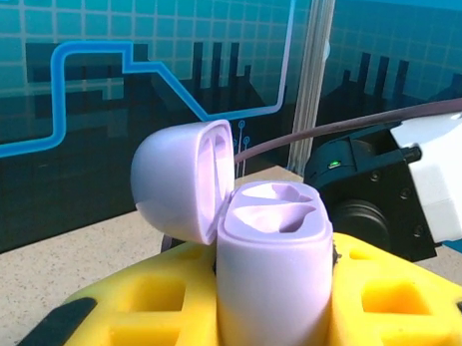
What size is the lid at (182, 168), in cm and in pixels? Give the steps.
Real size ≈ 2.0 cm
Edge pixels: (182, 126), (182, 239)
Apparent size = 239 − 126 = 113 px
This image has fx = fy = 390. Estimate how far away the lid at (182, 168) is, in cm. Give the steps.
Depth = focal length × real size / apparent size = 390 × 2.0 / 113 = 6.9 cm
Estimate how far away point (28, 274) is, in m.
0.50
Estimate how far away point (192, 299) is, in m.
0.06
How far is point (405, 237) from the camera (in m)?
0.19
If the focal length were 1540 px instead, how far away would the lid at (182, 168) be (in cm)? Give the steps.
Depth = focal length × real size / apparent size = 1540 × 2.0 / 113 = 27.3 cm
